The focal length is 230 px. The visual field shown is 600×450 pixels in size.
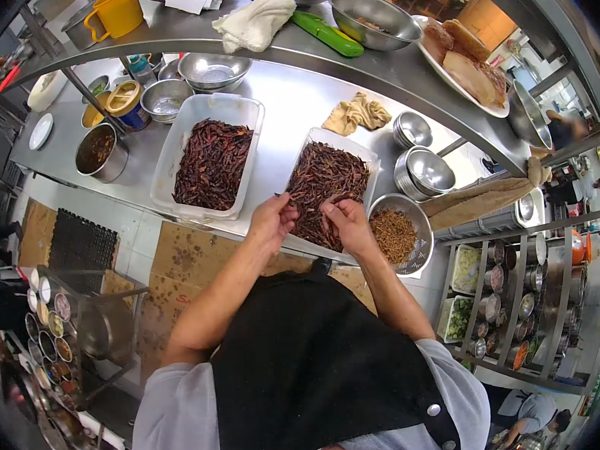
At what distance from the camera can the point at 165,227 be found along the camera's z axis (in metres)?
1.51

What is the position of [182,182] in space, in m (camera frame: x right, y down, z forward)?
(-0.326, -0.119, 0.581)

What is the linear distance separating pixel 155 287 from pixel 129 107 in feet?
4.34

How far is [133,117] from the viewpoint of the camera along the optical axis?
1.945ft

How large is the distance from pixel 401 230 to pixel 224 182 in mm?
566

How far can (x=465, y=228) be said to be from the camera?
1366mm

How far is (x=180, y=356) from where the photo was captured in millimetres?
337

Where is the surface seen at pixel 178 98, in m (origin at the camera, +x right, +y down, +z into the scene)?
(-0.430, -0.452, 0.655)

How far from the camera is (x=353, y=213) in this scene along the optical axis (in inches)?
17.44

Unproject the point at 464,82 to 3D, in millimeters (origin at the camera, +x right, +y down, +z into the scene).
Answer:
(256, -219, 240)

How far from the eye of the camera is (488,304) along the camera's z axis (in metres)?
1.07

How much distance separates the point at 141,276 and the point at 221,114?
1449mm

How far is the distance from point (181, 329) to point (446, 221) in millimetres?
755

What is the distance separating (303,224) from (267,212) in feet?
0.79

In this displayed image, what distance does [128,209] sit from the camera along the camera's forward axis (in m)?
1.46

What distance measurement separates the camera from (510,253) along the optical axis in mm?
1094

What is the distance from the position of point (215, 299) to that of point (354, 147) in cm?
61.7

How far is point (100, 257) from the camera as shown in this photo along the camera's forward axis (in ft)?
4.66
